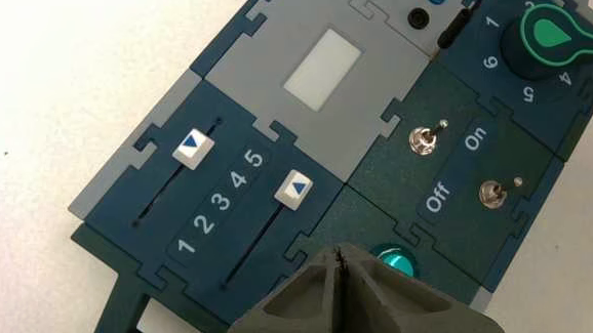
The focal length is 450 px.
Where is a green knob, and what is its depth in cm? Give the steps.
Location: (549, 43)
Edges: (541, 4), (564, 65)
Apparent size = sqrt((564 - 541)^2 + (65 - 4)^2) = 65 px
True size: about 4.2 cm
Distance = focal length * true size / apparent size = 450 * 4.2 / 65 = 29.1 cm
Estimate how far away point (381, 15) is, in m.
0.277
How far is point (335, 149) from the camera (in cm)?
25.8
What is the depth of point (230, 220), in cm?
24.1
